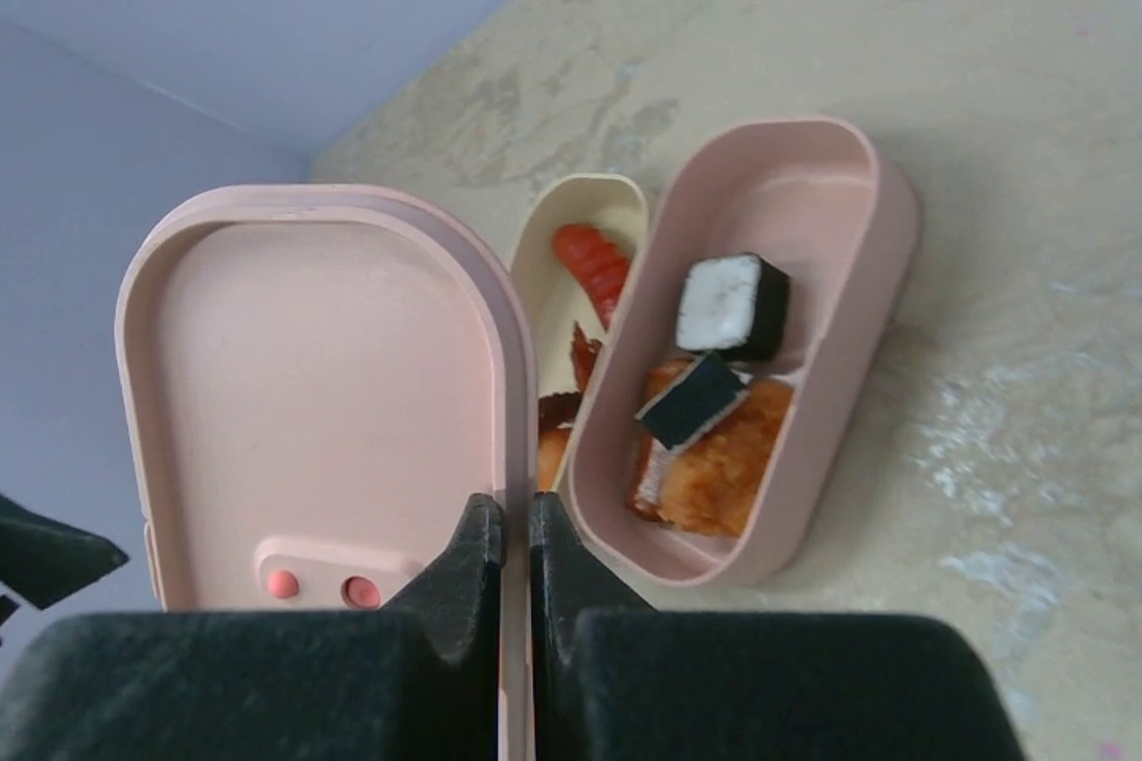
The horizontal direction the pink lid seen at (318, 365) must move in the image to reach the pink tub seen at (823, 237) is right.
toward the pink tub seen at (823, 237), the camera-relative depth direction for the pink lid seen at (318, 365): farther
